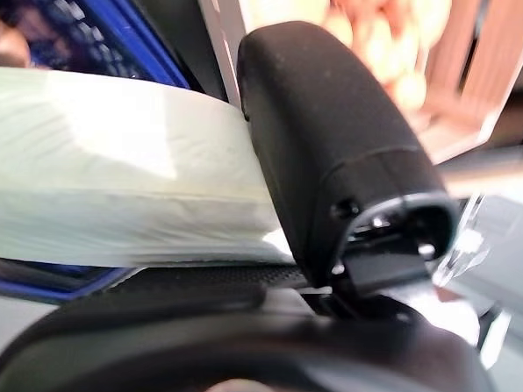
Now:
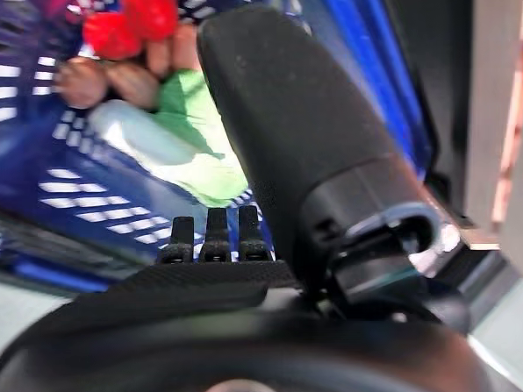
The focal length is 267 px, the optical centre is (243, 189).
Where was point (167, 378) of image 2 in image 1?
on the gripper
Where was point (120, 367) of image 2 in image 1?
on the gripper
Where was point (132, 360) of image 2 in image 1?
on the gripper
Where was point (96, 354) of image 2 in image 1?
on the gripper
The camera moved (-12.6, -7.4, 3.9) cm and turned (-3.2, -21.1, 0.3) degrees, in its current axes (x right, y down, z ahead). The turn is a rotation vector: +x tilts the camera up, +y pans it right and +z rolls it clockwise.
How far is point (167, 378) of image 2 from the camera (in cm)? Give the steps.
Same point in image 1: it moves with the camera, so can't triangulate
Depth ≈ 4.5 cm
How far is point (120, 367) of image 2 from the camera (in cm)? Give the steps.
Same point in image 1: it moves with the camera, so can't triangulate
Depth ≈ 4.5 cm
